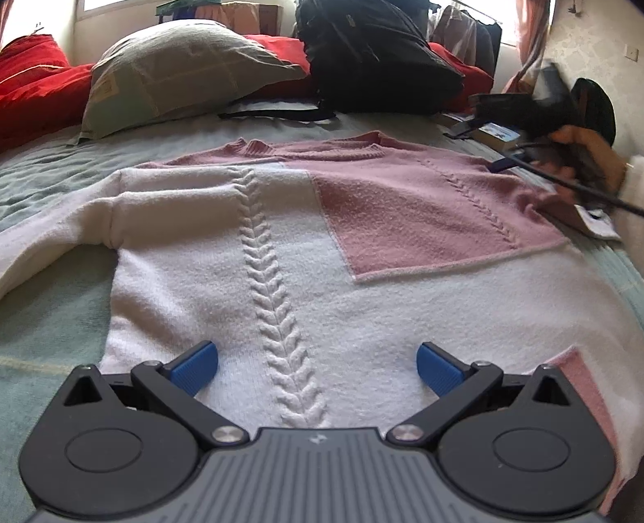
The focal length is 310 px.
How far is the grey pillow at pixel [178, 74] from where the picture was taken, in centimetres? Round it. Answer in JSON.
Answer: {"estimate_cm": 44}
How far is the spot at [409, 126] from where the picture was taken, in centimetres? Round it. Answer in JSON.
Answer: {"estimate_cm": 55}
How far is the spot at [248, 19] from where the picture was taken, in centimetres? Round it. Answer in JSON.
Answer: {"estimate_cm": 125}
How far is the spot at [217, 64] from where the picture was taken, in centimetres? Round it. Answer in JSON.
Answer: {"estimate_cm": 46}
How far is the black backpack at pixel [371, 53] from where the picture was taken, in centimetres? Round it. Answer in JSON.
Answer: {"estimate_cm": 46}
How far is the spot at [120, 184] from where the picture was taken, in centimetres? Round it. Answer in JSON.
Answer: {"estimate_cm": 23}
